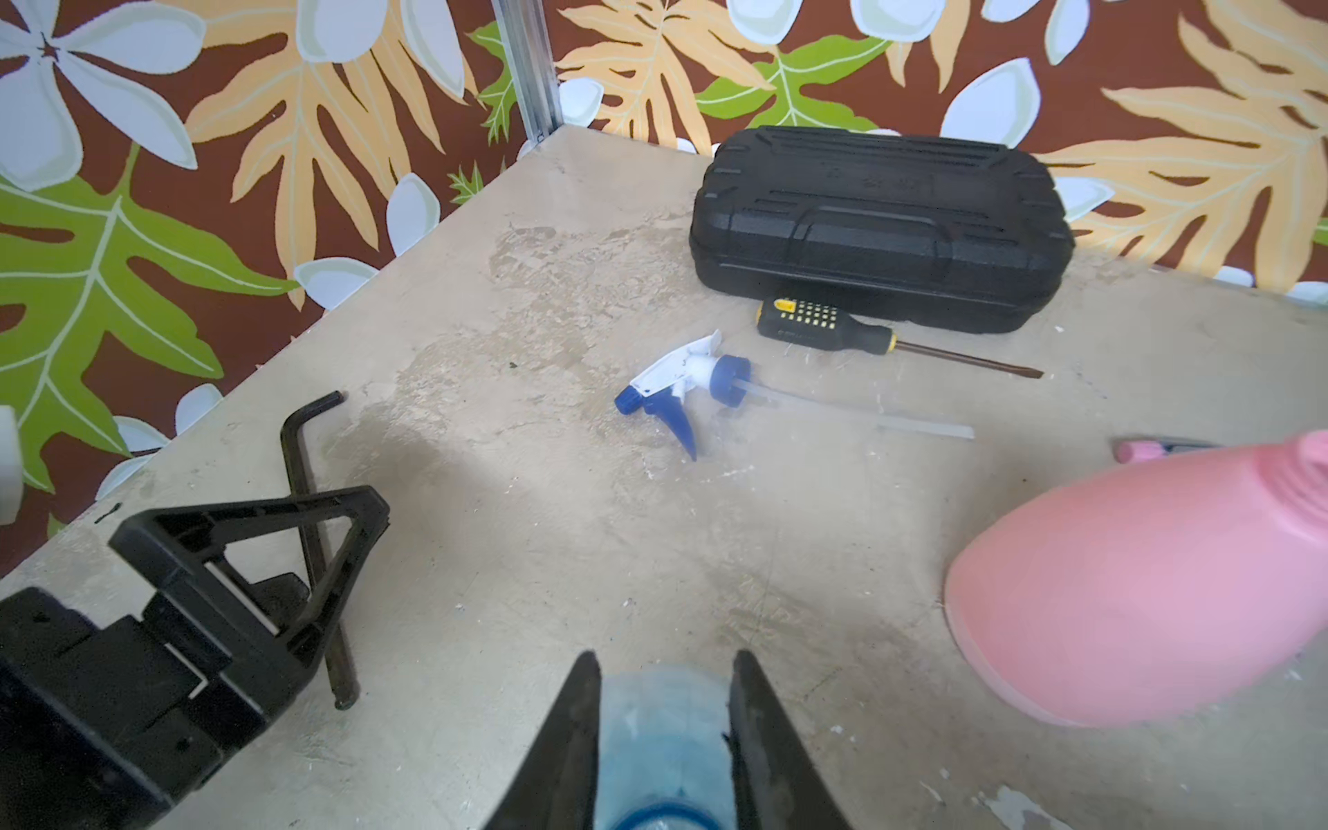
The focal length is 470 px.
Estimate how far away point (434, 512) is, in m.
0.29
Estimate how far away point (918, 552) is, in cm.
25.7
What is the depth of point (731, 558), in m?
0.26
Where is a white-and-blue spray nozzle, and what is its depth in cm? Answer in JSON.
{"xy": [683, 388], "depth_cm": 31.2}
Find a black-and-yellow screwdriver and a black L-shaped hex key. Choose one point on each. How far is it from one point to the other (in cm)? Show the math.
Black-and-yellow screwdriver: at (827, 324), depth ≈ 32.0 cm
Black L-shaped hex key: at (295, 460), depth ≈ 30.7 cm
Difference across the image ≈ 36.6 cm
Depth difference = 32.0 − 30.7 = 1.3 cm
Straight-line distance = √(difference across the image² + depth difference²) = √(36.6² + 1.3²) = 36.6 cm
